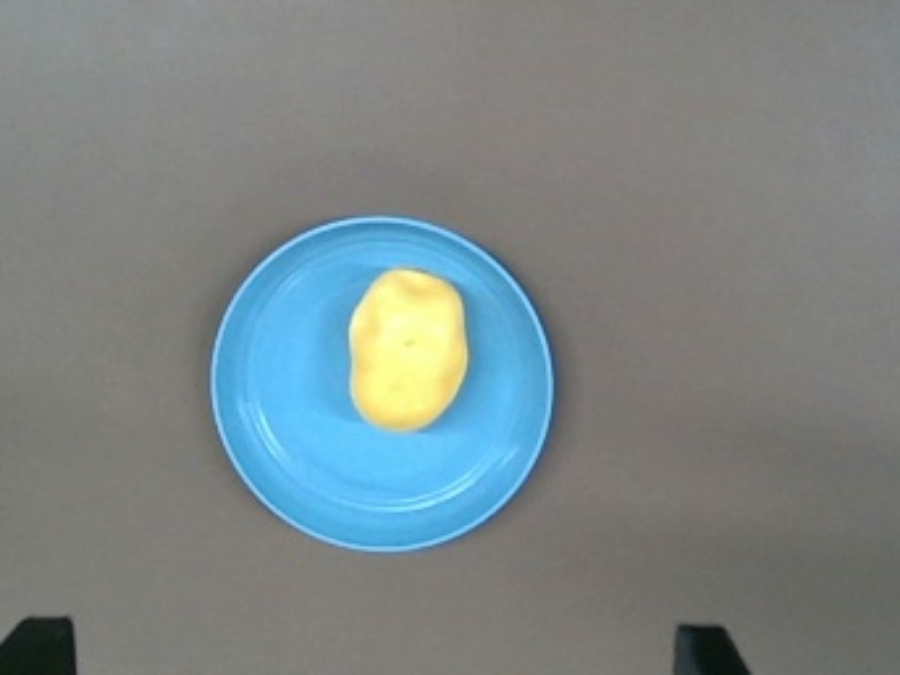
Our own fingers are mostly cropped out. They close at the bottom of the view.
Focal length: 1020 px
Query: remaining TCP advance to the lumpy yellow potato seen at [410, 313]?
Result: 396 mm
